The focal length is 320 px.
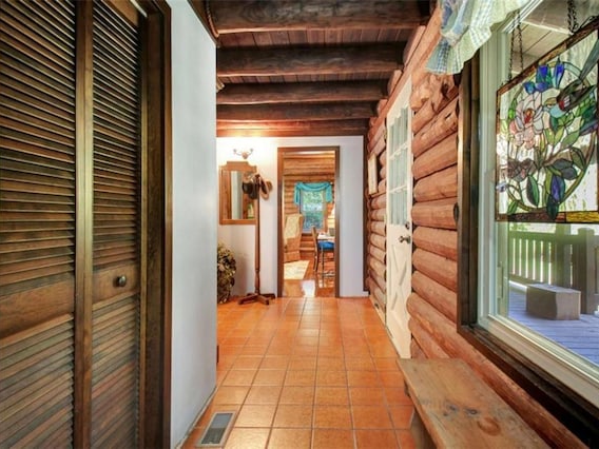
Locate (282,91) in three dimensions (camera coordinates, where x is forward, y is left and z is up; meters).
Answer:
(3.29, 0.18, 1.38)

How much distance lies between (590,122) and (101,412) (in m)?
1.76

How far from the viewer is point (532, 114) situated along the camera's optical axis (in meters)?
1.02

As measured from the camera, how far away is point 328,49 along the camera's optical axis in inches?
104

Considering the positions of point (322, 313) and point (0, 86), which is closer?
point (0, 86)

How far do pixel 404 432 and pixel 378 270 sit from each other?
2.32 meters

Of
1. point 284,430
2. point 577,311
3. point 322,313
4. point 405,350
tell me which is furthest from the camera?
point 322,313

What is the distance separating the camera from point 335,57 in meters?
2.63

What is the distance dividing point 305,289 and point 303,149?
7.15ft

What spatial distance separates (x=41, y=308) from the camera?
884 mm

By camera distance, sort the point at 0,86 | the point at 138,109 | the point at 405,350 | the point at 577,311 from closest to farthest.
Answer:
the point at 0,86, the point at 577,311, the point at 138,109, the point at 405,350

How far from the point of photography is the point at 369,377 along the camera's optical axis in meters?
2.22

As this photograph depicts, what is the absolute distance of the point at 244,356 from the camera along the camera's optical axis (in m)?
2.58

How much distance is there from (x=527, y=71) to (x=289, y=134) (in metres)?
3.62

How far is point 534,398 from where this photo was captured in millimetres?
945

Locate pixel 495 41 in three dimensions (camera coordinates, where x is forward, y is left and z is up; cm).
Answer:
(132, -82, 77)

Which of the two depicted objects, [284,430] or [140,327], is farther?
[284,430]

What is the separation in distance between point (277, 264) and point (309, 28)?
3.11 metres

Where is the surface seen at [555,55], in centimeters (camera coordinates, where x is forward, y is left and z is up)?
(92, -75, 50)

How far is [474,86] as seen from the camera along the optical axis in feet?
4.52

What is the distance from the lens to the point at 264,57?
269 cm

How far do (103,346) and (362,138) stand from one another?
159 inches

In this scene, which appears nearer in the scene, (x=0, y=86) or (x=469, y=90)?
(x=0, y=86)
